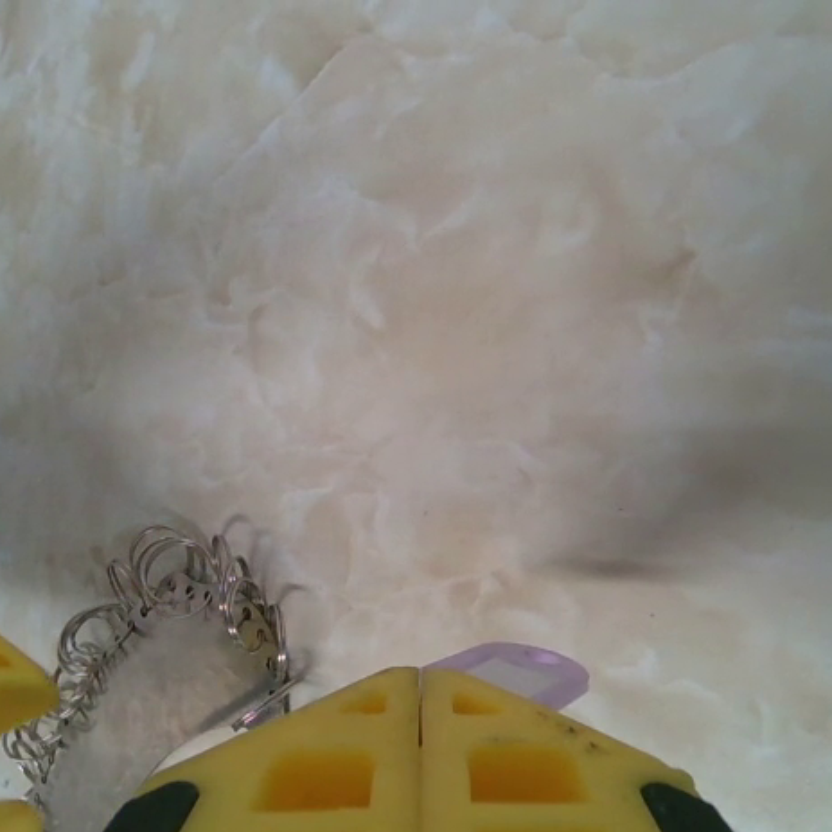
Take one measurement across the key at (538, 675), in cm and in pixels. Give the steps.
True size ≈ 3.3 cm
Edges: (462, 652), (587, 691)
Size in pixels = √((587 − 462)² + (691 − 652)²) = 131 px
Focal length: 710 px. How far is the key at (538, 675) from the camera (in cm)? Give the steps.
Distance = focal length × true size / size in pixels = 710 × 3.3 / 131 = 17.9 cm
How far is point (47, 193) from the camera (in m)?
0.33
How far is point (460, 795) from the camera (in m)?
0.06
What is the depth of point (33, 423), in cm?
31.9
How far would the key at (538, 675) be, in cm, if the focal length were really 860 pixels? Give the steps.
Distance = focal length × true size / size in pixels = 860 × 3.3 / 131 = 21.7 cm
